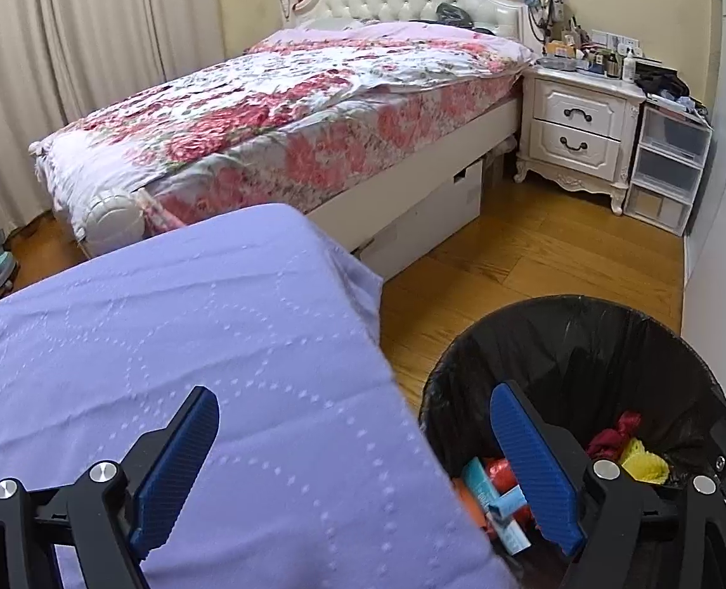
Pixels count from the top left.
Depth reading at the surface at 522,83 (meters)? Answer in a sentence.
Its depth is about 1.38 metres.
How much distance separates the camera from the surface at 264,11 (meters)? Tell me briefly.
Close to 2.47 metres.
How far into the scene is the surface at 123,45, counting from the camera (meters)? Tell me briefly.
1.94 metres, roughly.
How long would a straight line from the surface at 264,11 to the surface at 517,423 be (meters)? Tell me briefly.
roughly 3.43 metres
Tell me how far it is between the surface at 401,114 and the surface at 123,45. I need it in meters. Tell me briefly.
2.45 metres
